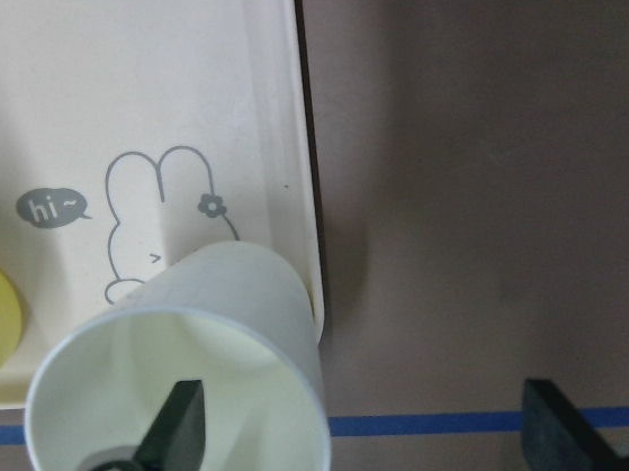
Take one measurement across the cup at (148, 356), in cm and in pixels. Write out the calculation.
True span ≈ 6.9 cm
Opposite edges: (47, 356), (317, 356)
Span in the image = 317 − 47 = 270 px
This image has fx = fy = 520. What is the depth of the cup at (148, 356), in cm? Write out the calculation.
Distance = focal length × true span / span in the image = 520 × 6.9 / 270 = 13.3 cm
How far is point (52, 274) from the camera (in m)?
0.211
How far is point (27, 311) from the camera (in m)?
0.215
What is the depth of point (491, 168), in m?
0.197
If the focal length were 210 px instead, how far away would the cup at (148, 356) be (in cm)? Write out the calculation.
Distance = focal length × true span / span in the image = 210 × 6.9 / 270 = 5.4 cm
